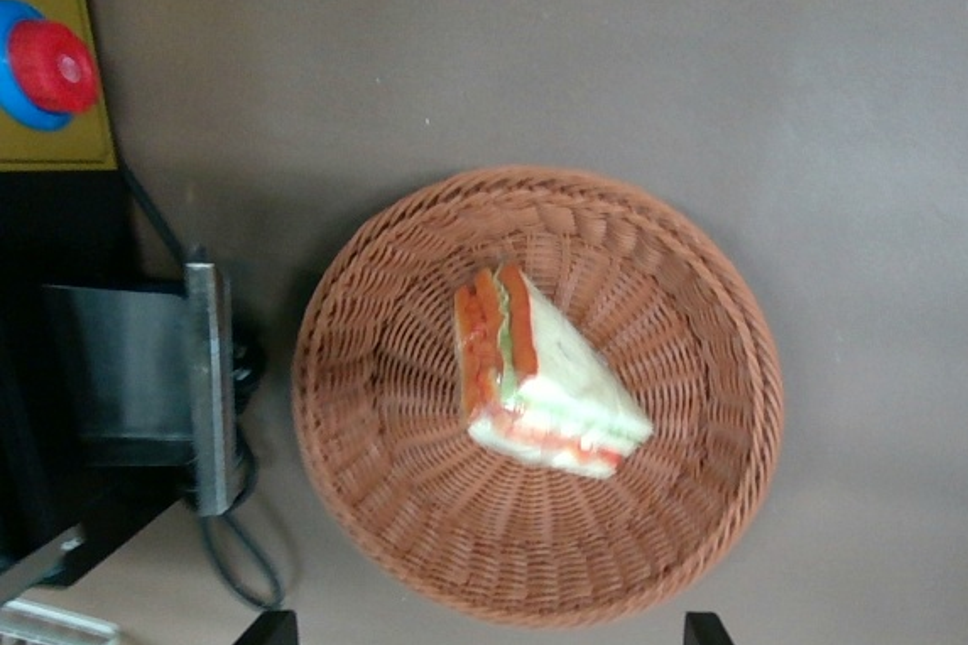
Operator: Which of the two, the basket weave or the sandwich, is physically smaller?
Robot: The sandwich.
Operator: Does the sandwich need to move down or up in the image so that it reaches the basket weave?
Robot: Down.
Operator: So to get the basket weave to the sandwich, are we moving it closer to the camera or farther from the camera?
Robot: Closer.
